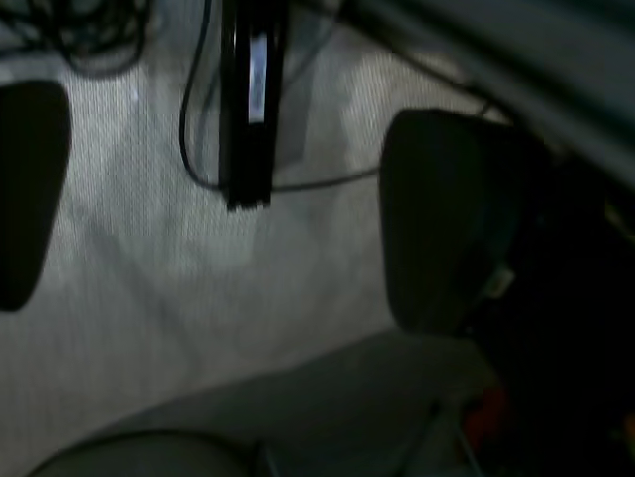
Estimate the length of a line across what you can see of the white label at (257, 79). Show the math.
Actual span ≈ 10.8 cm
Opposite edges: (256, 122), (259, 37)
Span in the image = √((259 - 256)² + (122 - 37)²) = 85 px
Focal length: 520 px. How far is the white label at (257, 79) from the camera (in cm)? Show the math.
Depth = focal length × actual span / span in the image = 520 × 10.8 / 85 = 66.1 cm
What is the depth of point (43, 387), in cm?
98.5
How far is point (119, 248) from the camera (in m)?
0.833
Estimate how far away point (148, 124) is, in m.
0.720
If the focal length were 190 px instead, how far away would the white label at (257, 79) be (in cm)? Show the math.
Depth = focal length × actual span / span in the image = 190 × 10.8 / 85 = 24.1 cm
